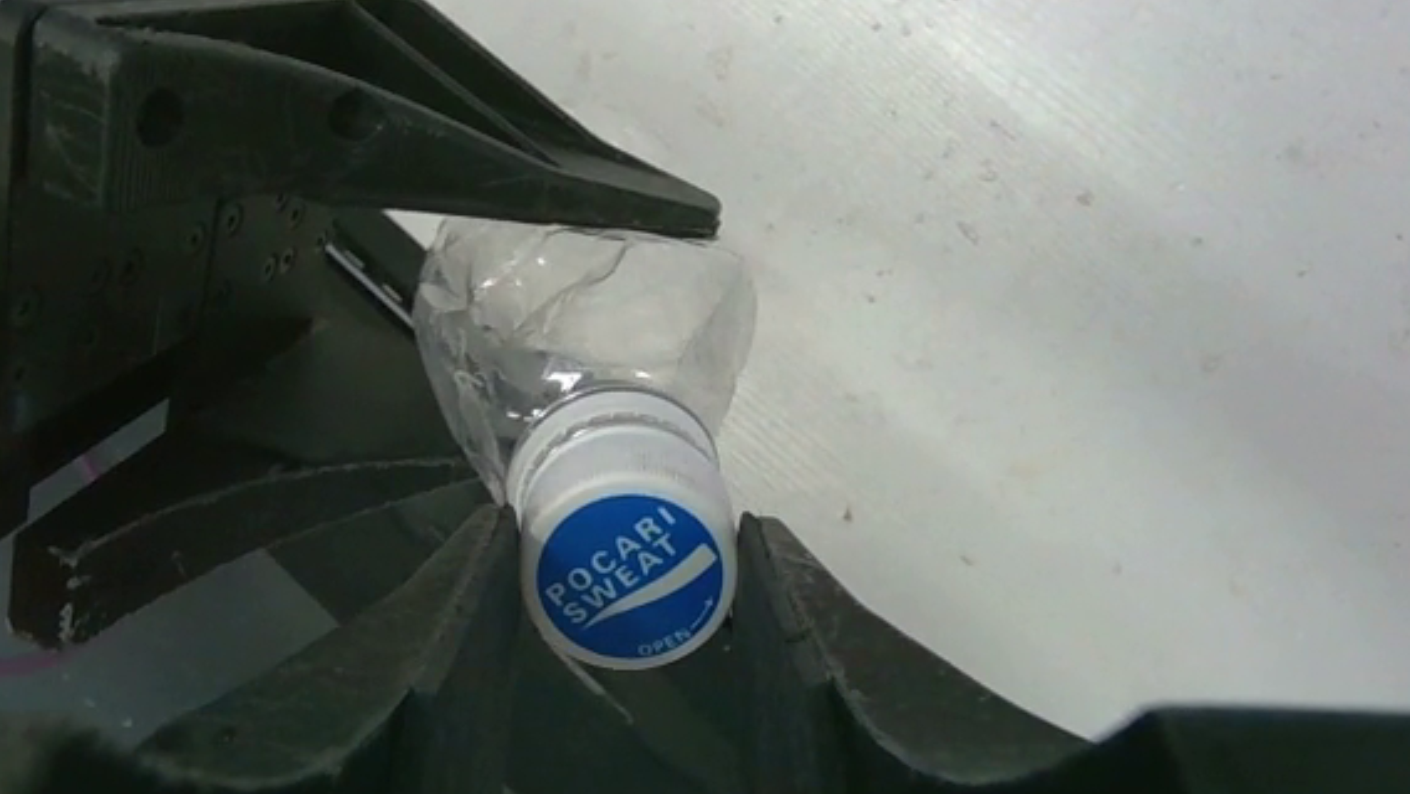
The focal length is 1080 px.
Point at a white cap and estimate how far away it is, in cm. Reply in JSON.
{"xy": [619, 499], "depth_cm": 13.5}
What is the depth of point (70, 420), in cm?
17.2
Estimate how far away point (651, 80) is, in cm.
45.5
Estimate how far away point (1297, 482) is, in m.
0.404
